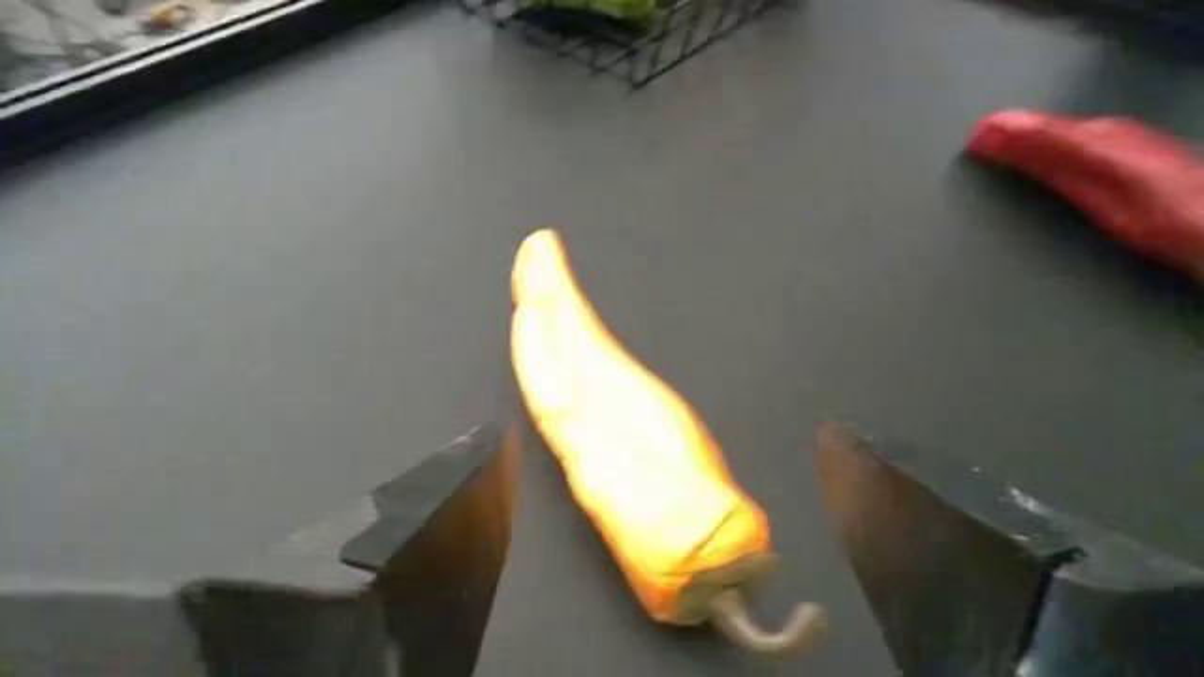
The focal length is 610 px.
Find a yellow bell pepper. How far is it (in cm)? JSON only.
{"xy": [683, 527], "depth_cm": 13.2}
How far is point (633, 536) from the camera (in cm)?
13.4
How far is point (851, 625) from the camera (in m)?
0.151
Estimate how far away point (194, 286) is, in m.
0.214
